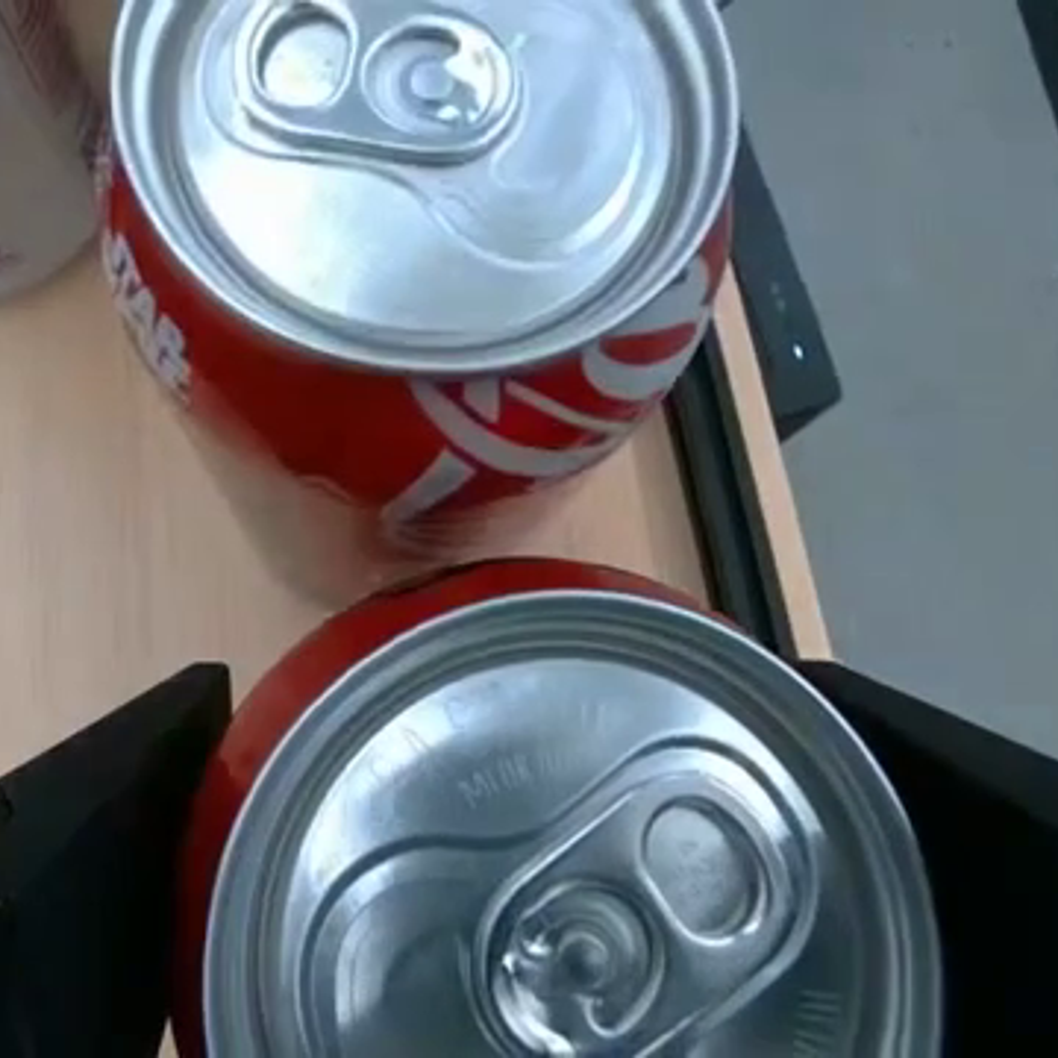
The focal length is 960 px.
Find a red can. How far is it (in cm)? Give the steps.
Position in the image: (418, 177)
Edges: (116, 299), (709, 299)
Size in the image = 709 − 116 = 593 px
Actual size ≈ 5.4 cm
Depth = focal length × actual size / size in the image = 960 × 5.4 / 593 = 8.7 cm
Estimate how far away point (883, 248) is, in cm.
127.6
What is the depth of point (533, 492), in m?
0.09
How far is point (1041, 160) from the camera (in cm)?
132.2
